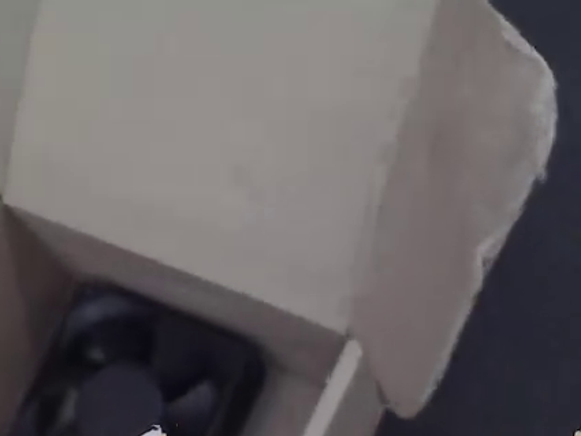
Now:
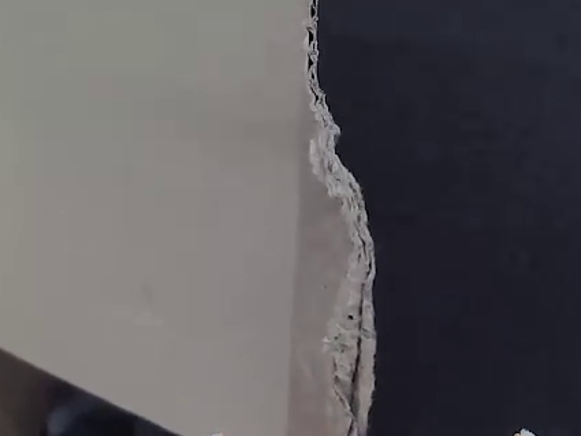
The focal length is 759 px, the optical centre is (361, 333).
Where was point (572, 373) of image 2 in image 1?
[522, 322]
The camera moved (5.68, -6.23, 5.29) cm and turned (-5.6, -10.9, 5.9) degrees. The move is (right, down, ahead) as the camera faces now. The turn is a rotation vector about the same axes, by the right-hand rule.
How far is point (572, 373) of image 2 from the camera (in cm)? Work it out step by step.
In image 1: (522, 322)
Lens distortion: too large to triangulate
Depth ≈ 26.3 cm
